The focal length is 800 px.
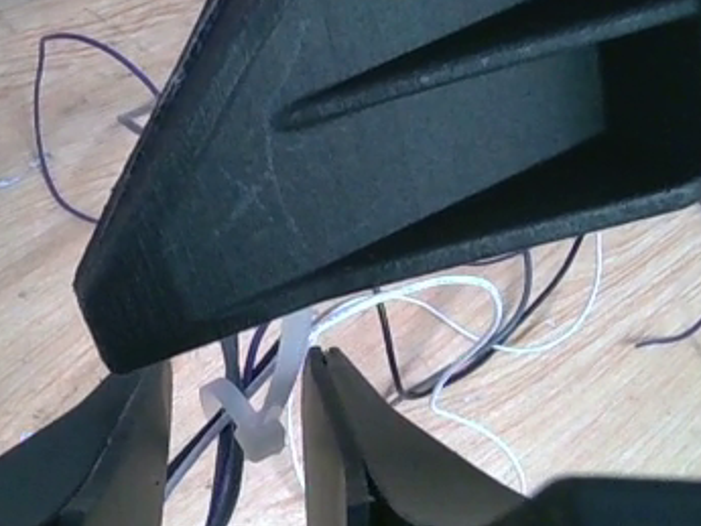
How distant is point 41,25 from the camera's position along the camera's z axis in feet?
1.047

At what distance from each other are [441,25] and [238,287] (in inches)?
1.57

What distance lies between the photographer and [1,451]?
0.277 metres

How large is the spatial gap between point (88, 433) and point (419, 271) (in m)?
0.046

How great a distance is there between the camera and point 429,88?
95 mm

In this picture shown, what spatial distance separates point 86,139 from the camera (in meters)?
0.316

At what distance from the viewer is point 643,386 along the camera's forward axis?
15.76 inches

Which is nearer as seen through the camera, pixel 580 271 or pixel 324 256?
pixel 324 256

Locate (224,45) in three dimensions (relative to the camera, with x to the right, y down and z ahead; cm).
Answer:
(-1.4, -2.4, 8.9)

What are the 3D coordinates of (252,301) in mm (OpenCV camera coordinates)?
(-12, 5, 100)

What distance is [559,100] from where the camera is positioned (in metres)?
0.107

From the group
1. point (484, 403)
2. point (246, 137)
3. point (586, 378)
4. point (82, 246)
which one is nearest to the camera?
point (246, 137)

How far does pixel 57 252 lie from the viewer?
301 millimetres

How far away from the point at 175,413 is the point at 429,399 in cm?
11.2

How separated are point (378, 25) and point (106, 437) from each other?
5.9 centimetres

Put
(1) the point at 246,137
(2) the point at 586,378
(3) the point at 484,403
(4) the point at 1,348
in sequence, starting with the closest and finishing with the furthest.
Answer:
(1) the point at 246,137 < (4) the point at 1,348 < (3) the point at 484,403 < (2) the point at 586,378

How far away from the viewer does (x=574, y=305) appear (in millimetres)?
395

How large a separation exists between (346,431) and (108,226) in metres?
0.039

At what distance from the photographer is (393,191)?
0.335 ft

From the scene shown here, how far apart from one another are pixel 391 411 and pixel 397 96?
0.041 meters

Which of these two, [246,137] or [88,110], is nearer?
[246,137]

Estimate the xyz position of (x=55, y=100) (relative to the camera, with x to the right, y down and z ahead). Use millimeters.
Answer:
(-121, -67, 315)

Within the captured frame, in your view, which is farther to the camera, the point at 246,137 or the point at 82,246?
the point at 82,246
